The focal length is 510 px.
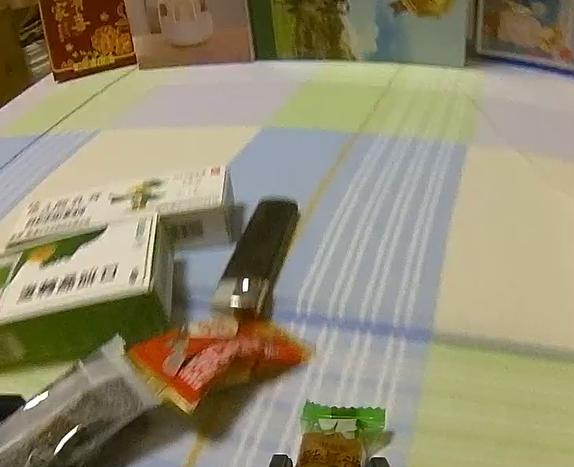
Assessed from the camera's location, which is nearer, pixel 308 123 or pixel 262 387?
pixel 262 387

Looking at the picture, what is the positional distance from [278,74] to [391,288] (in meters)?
0.299

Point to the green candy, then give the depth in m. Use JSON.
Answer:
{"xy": [333, 461], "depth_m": 0.140}

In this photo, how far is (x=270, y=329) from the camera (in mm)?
212

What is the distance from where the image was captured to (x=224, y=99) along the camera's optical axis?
433 millimetres

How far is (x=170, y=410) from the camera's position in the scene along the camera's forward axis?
189 mm

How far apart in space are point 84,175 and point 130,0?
24.2 centimetres

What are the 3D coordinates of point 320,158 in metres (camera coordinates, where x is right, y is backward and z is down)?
(0.021, -0.331, -0.048)

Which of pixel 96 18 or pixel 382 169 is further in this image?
pixel 96 18

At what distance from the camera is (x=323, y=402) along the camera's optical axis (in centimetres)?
18.4

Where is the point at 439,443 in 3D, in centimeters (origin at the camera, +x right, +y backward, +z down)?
(5.3, -16.4, 7.2)

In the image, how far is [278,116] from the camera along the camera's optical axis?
0.391 m

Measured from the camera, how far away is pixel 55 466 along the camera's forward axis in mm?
152

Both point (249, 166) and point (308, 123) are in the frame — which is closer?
point (249, 166)

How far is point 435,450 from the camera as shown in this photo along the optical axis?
16.2cm

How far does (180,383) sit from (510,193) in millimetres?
215

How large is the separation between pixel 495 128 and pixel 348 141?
0.109 m

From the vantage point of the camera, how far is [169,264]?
243 mm
